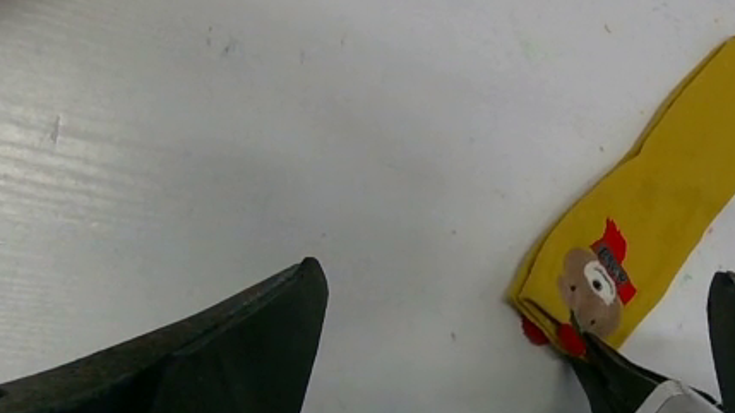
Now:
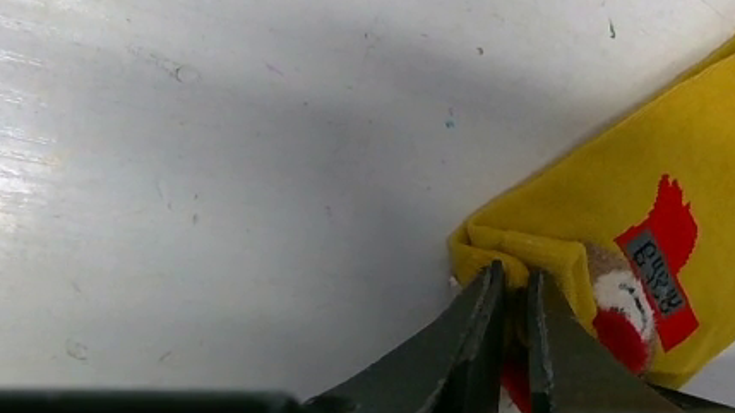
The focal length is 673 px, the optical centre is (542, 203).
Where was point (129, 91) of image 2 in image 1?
[491, 203]
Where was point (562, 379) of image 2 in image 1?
on the gripper
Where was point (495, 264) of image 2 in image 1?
moved
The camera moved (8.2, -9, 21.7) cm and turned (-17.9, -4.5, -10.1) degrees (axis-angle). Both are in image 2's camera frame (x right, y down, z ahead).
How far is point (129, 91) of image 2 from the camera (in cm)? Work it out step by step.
In image 1: (491, 203)
Lens distortion: small
Without the rotation = (491, 203) rotated by (17.9, 4.5, 10.1) degrees = (563, -18)
Shift in x = 563 - 129 = 434 px
Pixels from centre = 563 - 542 = 21 px
Depth = (focal length · move right - pixels from centre · move ahead) / shift = (673 · 8.2 - 21 · 21.7) / 434 = (5518.6 - 455.7) / 434 = 5062.9 / 434 = 11.7 cm
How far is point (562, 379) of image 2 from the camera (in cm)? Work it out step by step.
In image 1: it moves with the camera, so can't triangulate
Depth ≈ 8.6 cm
